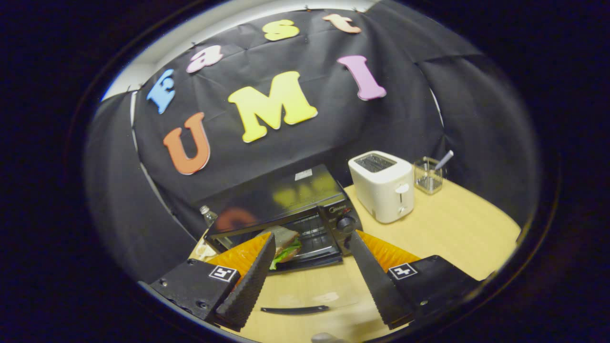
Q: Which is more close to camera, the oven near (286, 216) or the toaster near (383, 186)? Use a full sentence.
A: Between the oven near (286, 216) and the toaster near (383, 186), the one that comes first in depth is the oven.
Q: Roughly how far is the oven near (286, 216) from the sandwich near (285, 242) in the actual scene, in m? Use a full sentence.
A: The actual distance between the oven near (286, 216) and the sandwich near (285, 242) is close to 0.189 meters.
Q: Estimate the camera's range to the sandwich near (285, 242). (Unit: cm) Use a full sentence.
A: The z-distance from the camera to the sandwich near (285, 242) is 37.8 centimeters.
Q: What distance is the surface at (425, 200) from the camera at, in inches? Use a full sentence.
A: In camera coordinates, the surface at (425, 200) has a depth of 14.5 inches.
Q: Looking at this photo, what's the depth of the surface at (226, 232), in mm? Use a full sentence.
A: The distance from the camera to the surface at (226, 232) is 252 millimeters.
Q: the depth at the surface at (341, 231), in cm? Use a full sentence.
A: The depth of the surface at (341, 231) is 25.3 centimeters.
